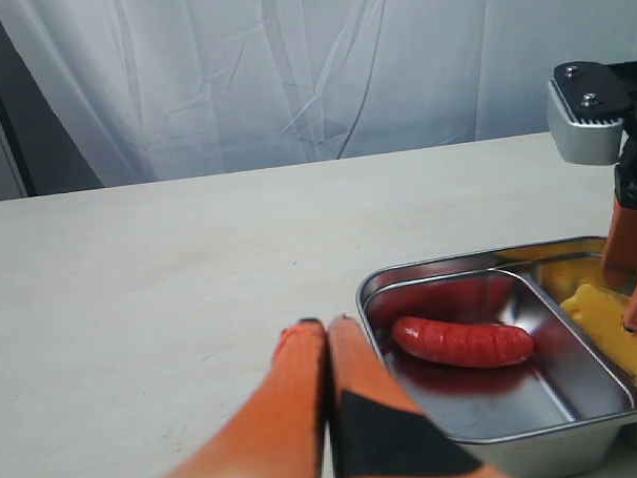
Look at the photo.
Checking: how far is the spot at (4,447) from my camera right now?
332 mm.
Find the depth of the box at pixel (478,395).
346 mm.
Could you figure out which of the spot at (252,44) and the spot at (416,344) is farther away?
The spot at (252,44).
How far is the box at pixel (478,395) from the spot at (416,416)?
294 mm.
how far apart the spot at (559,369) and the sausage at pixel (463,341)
61 mm.
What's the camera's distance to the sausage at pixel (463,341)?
353 mm.
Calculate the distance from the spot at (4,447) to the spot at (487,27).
723 mm.
